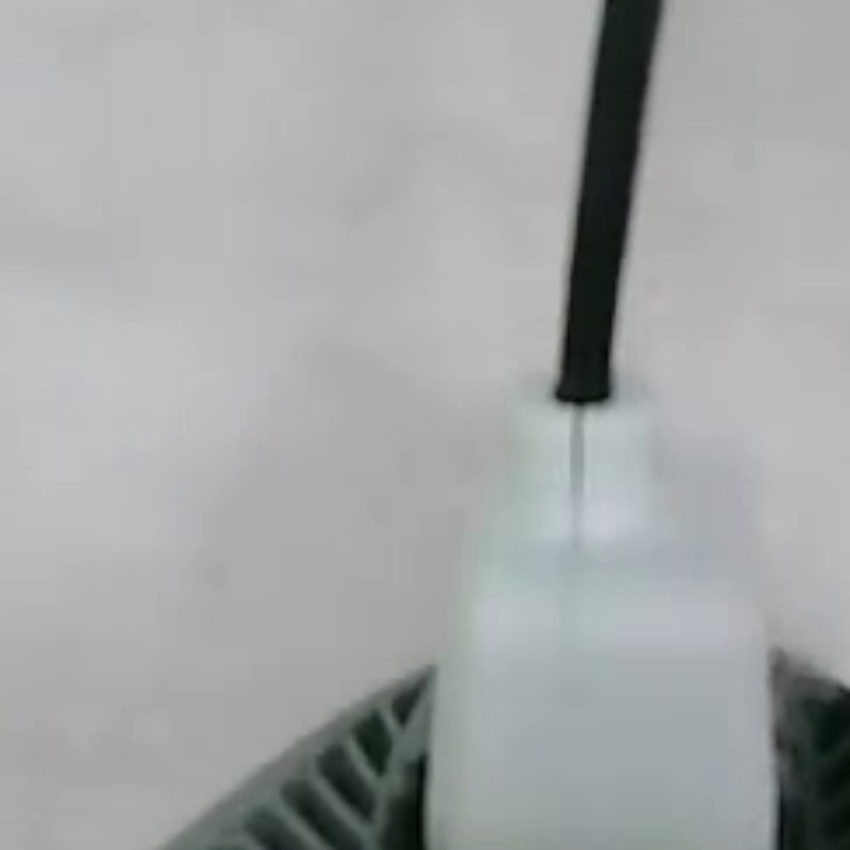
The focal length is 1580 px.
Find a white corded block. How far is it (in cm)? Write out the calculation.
Position in the image: (603, 774)
Opposite edges: (428, 818), (774, 818)
Span in the image = 774 − 428 = 346 px
True span ≈ 2.3 cm
Depth = focal length × true span ÷ span in the image = 1580 × 2.3 ÷ 346 = 10.5 cm
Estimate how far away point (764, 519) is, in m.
0.125
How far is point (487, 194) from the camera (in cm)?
11.4
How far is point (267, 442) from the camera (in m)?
0.123
